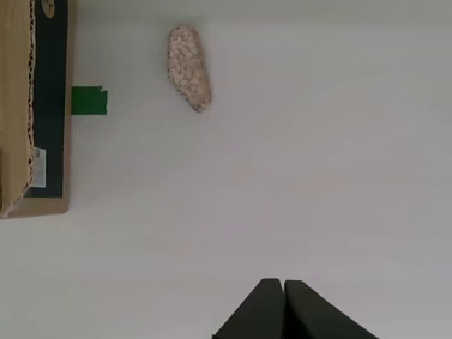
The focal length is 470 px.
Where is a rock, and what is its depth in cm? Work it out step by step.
Location: (188, 74)
Endpoints: (178, 26), (195, 110)
Size in the image = sqrt((195 - 178)^2 + (110 - 26)^2) = 86 px
Actual size: about 7.1 cm
Depth = focal length * actual size / size in the image = 470 * 7.1 / 86 = 38.8 cm
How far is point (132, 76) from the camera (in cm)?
40.2
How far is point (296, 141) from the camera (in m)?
0.396
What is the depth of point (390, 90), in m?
0.390
